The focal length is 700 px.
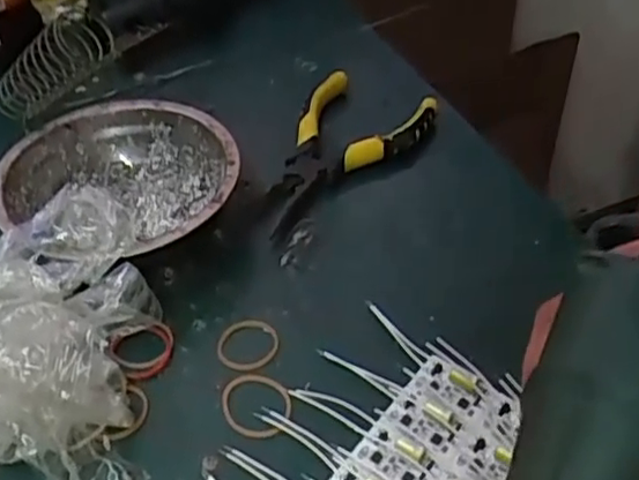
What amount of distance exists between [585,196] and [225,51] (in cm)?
78.3

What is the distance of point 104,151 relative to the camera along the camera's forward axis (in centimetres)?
40.7

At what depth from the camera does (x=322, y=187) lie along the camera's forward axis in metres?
0.396

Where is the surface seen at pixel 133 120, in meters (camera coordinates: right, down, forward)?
(-0.107, -0.069, 0.404)

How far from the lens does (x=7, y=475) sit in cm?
28.9

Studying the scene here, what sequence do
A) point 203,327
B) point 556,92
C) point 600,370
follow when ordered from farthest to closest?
1. point 556,92
2. point 203,327
3. point 600,370

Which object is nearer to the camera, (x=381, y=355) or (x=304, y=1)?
(x=381, y=355)

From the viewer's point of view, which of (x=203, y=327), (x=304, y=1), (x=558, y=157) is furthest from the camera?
(x=558, y=157)

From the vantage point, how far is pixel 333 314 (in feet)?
1.157

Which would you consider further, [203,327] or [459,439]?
[203,327]

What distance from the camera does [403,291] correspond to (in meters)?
0.362

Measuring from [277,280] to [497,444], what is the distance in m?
0.136

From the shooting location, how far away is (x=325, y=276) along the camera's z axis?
369 mm

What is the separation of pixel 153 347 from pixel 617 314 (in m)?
0.220

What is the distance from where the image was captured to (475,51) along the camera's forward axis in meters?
0.851

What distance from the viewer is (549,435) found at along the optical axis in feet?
0.593

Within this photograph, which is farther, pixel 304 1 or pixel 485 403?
pixel 304 1

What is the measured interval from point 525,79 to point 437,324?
0.586 metres

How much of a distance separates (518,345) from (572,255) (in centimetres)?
6.4

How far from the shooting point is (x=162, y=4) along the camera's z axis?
0.486 m

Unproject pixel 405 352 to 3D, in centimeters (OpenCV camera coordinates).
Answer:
(4.0, 5.3, 32.9)

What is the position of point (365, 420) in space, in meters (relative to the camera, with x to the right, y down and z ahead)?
(0.020, 0.079, 0.304)

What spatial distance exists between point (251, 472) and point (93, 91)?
295 mm
